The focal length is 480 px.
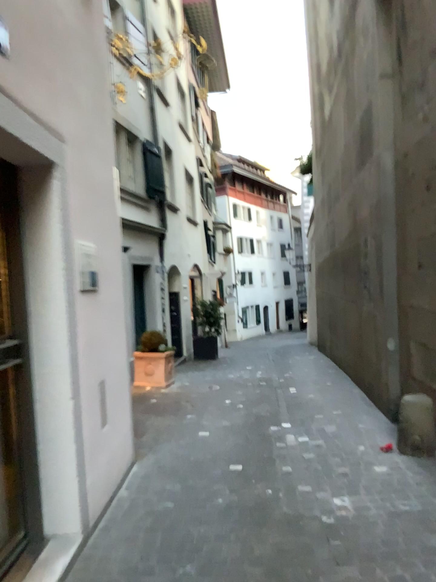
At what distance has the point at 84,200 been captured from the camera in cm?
305

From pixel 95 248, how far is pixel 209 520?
1861mm

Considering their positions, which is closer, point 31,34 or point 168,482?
point 31,34

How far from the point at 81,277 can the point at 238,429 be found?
8.85 feet

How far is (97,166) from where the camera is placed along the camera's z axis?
3.44m

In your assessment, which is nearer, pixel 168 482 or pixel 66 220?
pixel 66 220

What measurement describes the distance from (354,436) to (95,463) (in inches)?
100

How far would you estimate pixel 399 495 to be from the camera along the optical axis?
3191 mm

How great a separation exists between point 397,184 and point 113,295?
3.00 meters

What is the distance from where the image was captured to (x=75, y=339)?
8.97 ft

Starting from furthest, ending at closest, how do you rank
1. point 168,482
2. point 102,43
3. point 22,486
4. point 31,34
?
1. point 102,43
2. point 168,482
3. point 22,486
4. point 31,34

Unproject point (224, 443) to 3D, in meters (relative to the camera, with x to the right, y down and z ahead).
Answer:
(0.07, 1.46, 4.47)

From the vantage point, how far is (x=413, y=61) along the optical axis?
4301 mm

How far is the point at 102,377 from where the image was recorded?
335 centimetres

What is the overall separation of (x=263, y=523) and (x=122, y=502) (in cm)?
96

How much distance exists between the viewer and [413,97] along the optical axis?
14.1ft

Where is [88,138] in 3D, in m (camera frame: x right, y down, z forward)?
(-0.86, -0.98, 3.25)

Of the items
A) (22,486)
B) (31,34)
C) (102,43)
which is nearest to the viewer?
(31,34)

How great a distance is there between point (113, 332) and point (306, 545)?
1970 millimetres

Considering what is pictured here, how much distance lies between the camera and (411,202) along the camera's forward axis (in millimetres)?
4426

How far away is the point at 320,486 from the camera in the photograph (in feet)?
11.2

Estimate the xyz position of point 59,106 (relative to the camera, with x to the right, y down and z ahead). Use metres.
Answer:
(-0.88, -0.99, 2.70)
